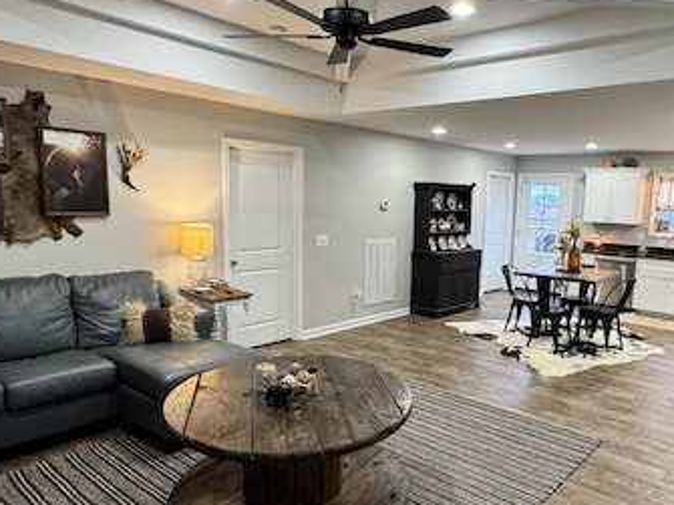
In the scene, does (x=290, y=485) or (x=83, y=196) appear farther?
(x=83, y=196)

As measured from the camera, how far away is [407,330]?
6206mm

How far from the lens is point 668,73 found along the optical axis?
3026 millimetres

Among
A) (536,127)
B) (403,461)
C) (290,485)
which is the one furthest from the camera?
(536,127)

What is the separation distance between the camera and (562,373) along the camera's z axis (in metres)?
4.55

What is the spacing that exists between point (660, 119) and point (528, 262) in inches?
192

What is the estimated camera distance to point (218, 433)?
2228mm

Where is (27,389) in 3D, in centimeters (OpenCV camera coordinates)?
(-171, 79, 330)

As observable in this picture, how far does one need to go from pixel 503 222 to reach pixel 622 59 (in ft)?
19.7

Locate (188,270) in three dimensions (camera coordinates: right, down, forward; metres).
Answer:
(-1.27, 0.18, 4.98)

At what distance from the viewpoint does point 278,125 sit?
559 centimetres

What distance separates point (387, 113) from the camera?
5.11 metres

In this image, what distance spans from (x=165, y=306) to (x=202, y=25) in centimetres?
209

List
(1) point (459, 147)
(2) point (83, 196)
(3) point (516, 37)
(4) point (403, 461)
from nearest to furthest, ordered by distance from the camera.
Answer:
(4) point (403, 461) → (3) point (516, 37) → (2) point (83, 196) → (1) point (459, 147)

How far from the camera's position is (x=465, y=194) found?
7557 millimetres

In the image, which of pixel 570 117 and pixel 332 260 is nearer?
pixel 570 117

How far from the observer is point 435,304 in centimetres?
683

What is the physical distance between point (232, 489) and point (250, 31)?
314cm

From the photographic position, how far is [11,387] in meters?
3.27

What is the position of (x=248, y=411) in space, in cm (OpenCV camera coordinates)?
(-37, 72, 243)

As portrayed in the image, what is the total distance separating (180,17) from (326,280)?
3.10 m

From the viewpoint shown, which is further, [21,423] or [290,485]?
[21,423]

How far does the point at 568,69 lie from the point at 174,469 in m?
3.59
